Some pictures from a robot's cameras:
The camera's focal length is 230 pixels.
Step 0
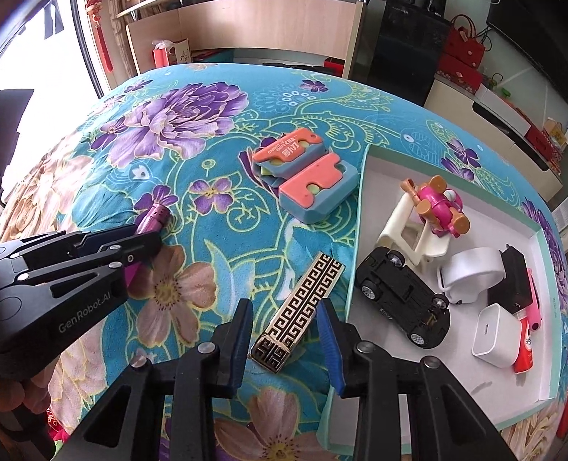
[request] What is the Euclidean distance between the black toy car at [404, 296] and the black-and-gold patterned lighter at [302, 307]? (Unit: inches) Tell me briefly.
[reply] I'd say 2.5 in.
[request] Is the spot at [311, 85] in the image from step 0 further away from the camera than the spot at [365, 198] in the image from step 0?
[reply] yes
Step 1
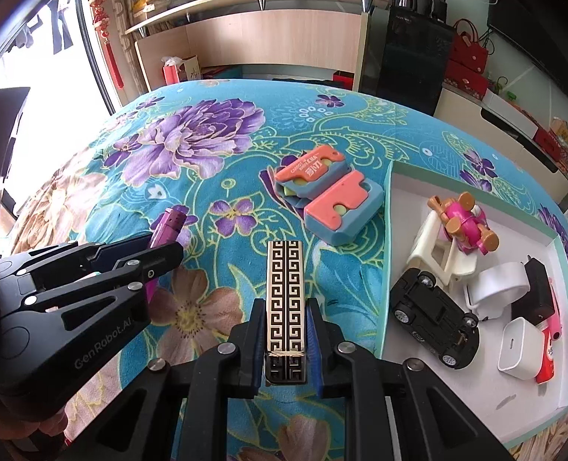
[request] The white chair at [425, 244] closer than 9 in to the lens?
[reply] yes
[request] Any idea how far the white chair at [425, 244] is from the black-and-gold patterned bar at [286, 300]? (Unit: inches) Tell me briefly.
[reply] 3.7 in
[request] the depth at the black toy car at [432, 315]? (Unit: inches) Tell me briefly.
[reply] Roughly 4.0 in.
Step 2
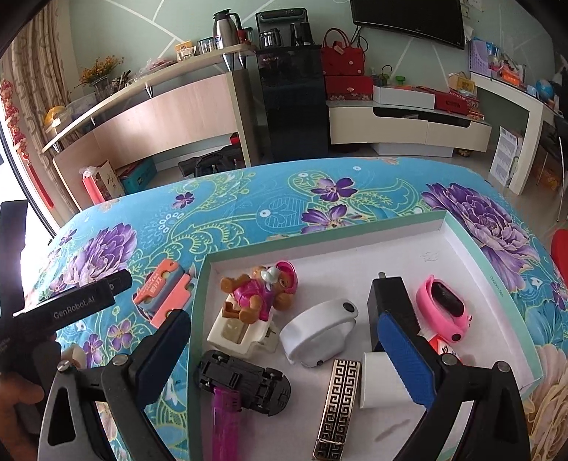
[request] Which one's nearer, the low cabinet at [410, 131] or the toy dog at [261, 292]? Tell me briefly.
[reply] It looks like the toy dog is nearer.
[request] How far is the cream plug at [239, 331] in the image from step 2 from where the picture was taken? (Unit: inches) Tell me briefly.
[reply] It's 6.5 in away.
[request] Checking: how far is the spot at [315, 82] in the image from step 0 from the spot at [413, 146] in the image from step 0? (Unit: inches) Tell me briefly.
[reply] Just about 7.1 in.
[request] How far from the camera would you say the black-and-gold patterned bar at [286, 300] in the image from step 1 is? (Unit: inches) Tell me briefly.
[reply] About 4.4 in from the camera.
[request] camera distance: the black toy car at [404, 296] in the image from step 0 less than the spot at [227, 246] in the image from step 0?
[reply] yes
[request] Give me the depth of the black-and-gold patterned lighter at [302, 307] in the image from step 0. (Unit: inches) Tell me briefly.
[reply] About 5.0 in from the camera.
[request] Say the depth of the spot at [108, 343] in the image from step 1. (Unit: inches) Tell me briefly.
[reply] The depth is 2.3 in.
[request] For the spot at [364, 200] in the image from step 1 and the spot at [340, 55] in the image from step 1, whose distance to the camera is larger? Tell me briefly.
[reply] It's the spot at [340, 55] in the image from step 1.
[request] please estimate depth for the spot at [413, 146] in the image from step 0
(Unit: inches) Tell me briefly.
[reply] Roughly 9.4 in from the viewpoint.
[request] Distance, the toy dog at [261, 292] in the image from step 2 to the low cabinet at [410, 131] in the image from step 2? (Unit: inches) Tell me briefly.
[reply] I get 56.2 in.
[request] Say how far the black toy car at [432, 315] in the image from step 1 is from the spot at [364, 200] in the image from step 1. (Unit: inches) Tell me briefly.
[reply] Roughly 3.9 in in a straight line.
